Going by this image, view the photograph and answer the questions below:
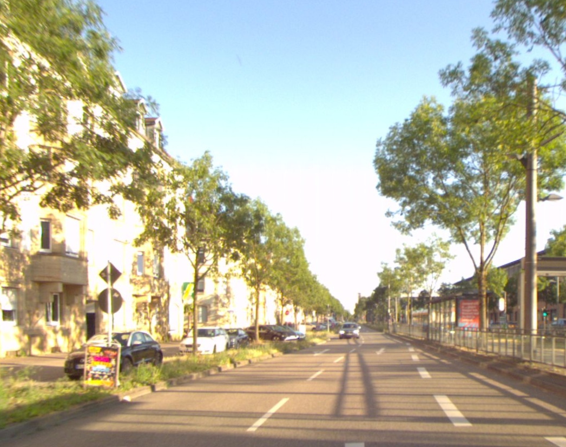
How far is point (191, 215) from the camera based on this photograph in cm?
1990

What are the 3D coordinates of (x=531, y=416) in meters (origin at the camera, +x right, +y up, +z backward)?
(4.14, -3.14, -7.28)

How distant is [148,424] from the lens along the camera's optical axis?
8.35 metres

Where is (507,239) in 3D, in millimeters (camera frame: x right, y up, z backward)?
(9556, -572, -20018)

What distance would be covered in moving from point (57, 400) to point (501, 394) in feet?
30.0

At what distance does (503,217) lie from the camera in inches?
854

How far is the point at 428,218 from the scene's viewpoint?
20.6 m

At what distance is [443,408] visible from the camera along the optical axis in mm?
8287

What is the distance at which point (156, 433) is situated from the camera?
767 centimetres

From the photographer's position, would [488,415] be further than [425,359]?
No

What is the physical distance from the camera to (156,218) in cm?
2173

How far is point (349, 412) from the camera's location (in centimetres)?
841

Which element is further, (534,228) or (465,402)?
(534,228)

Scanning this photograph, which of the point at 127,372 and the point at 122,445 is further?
the point at 127,372

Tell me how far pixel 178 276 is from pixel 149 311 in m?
6.97

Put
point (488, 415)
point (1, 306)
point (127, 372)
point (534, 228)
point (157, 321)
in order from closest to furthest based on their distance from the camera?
point (488, 415) < point (534, 228) < point (127, 372) < point (1, 306) < point (157, 321)

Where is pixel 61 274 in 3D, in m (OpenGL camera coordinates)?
(-10.89, -2.75, -26.73)

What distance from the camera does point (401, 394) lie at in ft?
33.6

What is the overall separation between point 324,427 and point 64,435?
161 inches

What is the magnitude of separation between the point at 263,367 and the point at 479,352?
8.13 m

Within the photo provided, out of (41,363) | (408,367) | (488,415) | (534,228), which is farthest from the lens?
(41,363)

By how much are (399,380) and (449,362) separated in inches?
215

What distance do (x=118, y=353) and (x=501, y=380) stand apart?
9412 millimetres
